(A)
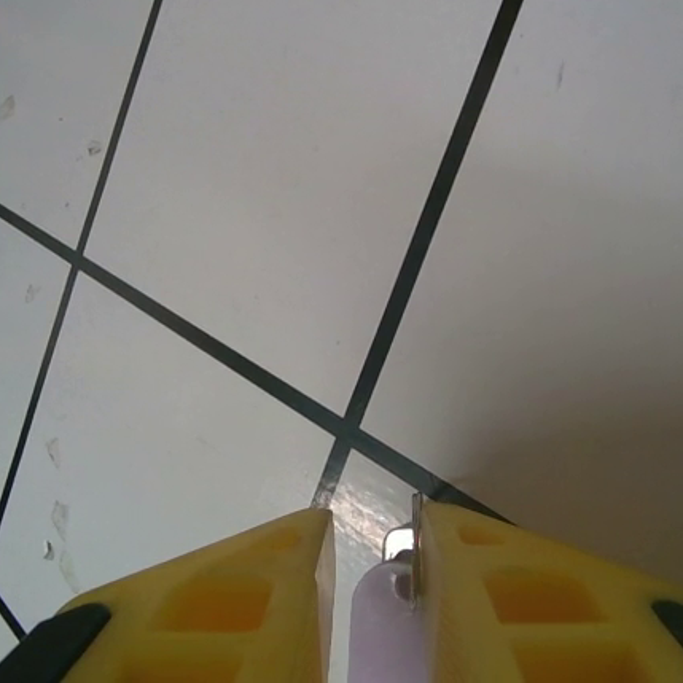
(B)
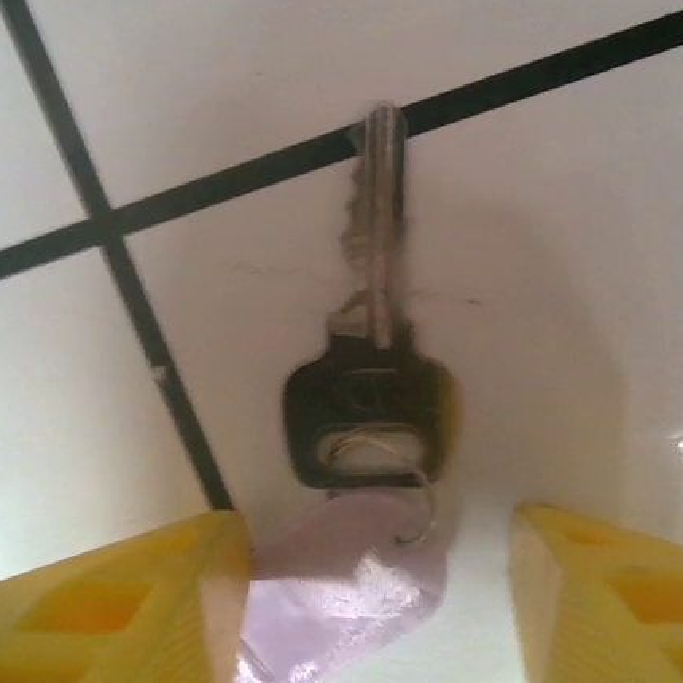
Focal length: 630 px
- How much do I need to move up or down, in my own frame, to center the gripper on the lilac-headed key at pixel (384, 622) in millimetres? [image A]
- Down by 24 mm
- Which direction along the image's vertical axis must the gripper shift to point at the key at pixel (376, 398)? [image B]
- Up
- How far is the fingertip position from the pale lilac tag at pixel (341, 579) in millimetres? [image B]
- About 10 mm
